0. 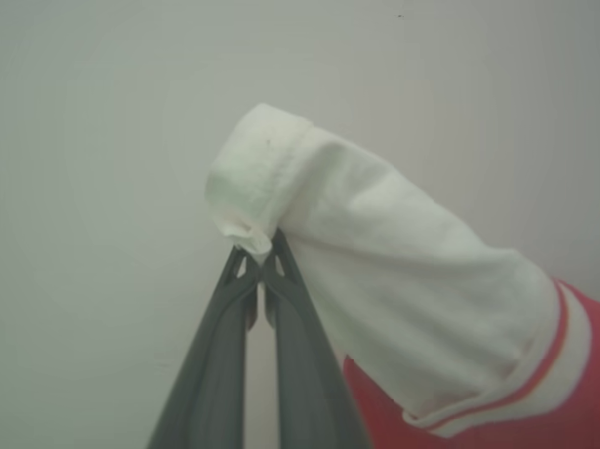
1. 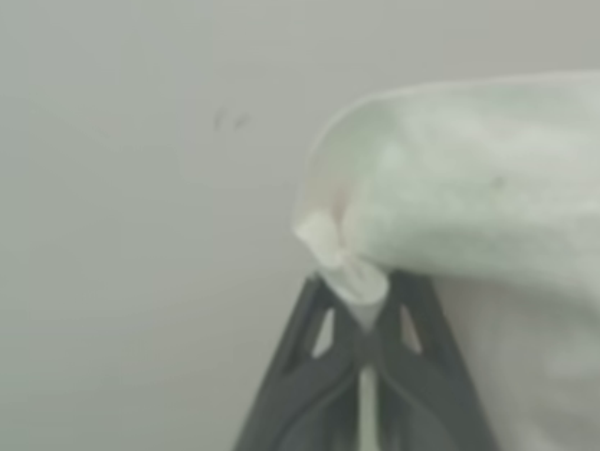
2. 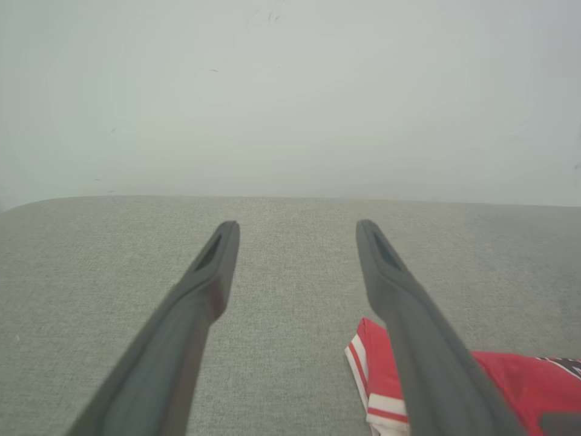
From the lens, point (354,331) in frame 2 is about 251mm away.
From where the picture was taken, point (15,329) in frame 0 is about 312mm away.
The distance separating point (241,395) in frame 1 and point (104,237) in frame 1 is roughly 149mm.
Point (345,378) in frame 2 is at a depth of 219mm.
